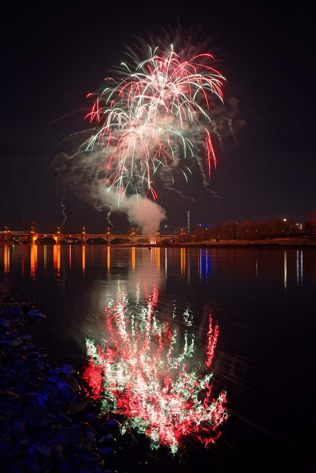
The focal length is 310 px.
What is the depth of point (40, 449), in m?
4.203
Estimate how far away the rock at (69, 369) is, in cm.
696.9
